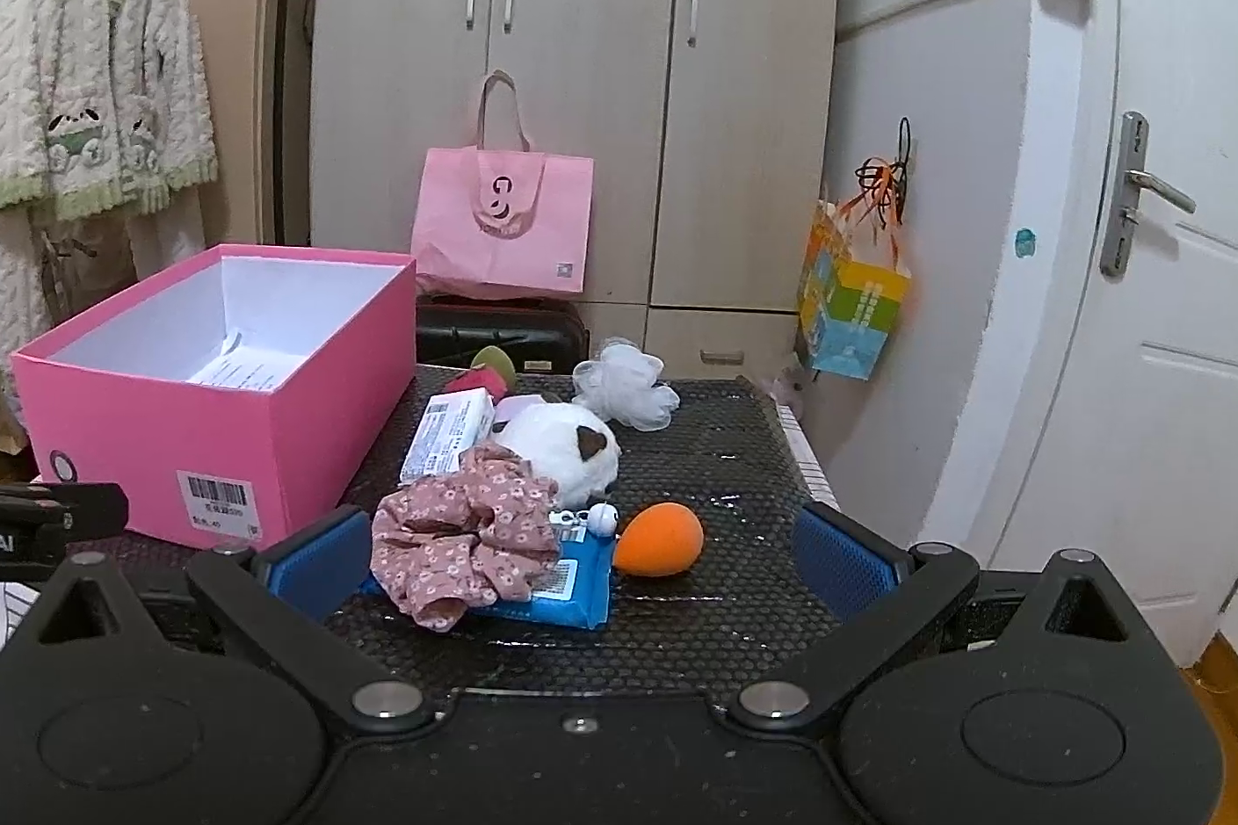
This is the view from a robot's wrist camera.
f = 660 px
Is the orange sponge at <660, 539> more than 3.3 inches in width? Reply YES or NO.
NO
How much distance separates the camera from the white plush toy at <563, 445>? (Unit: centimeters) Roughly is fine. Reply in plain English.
Seen from the camera, the white plush toy at <563, 445> lies at a depth of 37 centimeters.
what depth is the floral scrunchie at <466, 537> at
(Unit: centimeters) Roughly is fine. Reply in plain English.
Seen from the camera, the floral scrunchie at <466, 537> lies at a depth of 32 centimeters.
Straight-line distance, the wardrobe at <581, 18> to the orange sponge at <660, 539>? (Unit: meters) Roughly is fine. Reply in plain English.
A string stretched from the wardrobe at <581, 18> to the orange sponge at <660, 539> would measure 1.08 meters.
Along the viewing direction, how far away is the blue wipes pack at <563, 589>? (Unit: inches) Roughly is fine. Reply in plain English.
In camera coordinates, the blue wipes pack at <563, 589> has a depth of 13 inches.
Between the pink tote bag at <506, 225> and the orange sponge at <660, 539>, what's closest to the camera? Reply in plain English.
Comparing the pink tote bag at <506, 225> with the orange sponge at <660, 539>, the nearer to the camera is the orange sponge.
